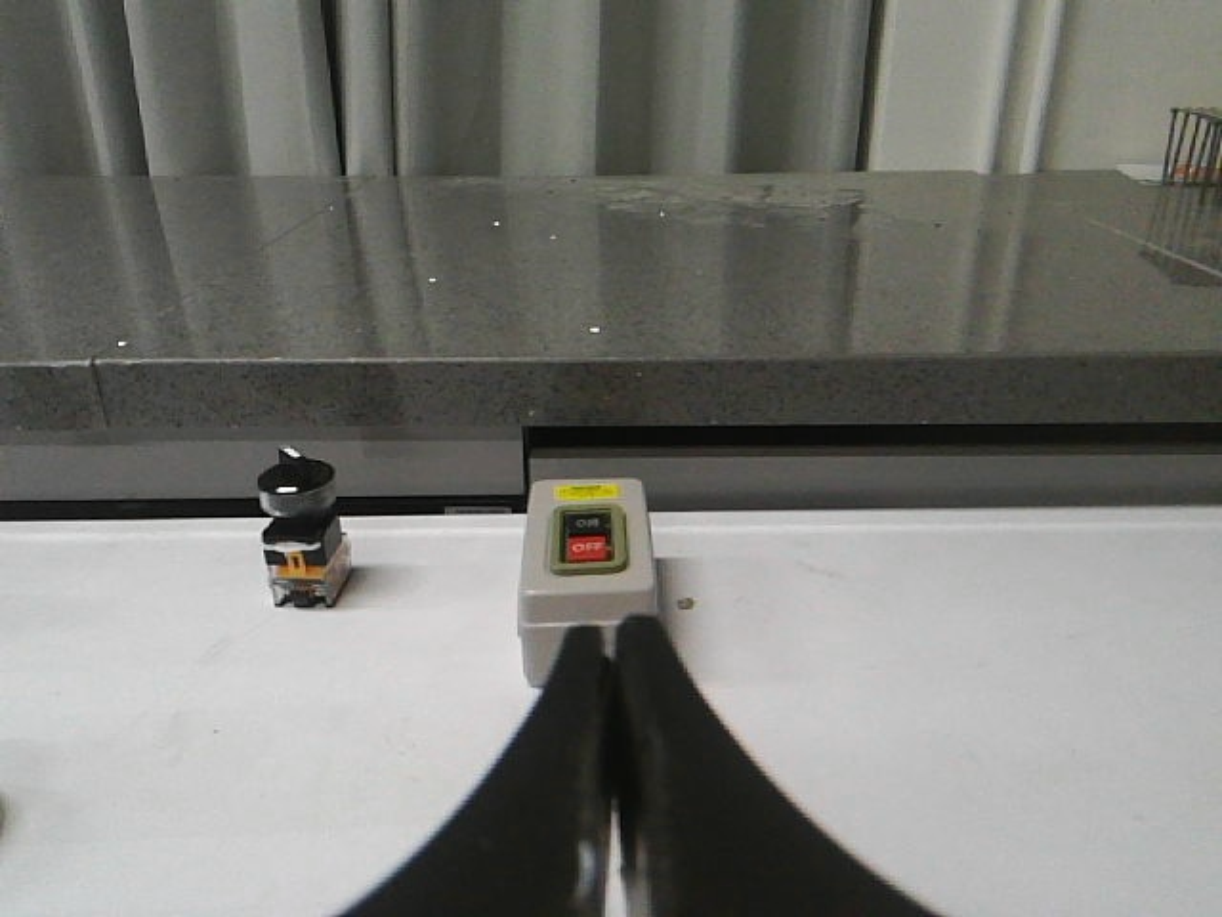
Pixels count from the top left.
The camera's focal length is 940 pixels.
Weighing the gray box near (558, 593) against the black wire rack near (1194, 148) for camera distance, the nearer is the gray box.
